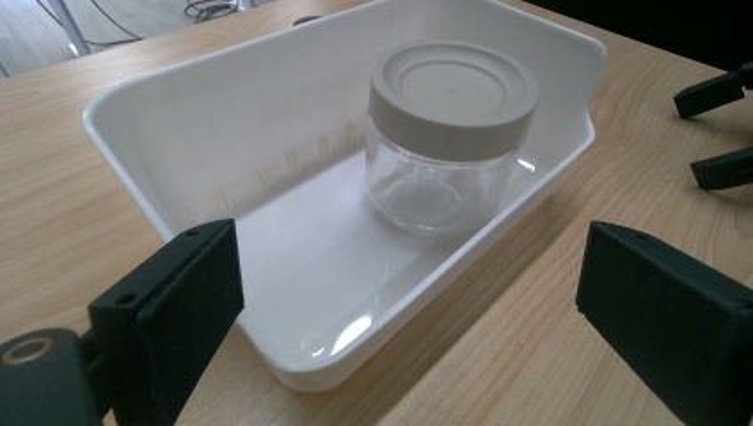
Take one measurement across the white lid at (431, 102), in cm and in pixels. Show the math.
True span ≈ 7.3 cm
Endpoints: (370, 102), (535, 102)
Span in pixels = 535 - 370 = 165 px
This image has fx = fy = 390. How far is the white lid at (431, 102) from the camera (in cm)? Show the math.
Distance = focal length × true span / span in pixels = 390 × 7.3 / 165 = 17.3 cm
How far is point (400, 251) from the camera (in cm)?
22.4
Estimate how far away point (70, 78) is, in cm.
33.7
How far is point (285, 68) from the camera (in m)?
0.214
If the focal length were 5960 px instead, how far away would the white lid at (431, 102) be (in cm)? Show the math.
Distance = focal length × true span / span in pixels = 5960 × 7.3 / 165 = 263.7 cm
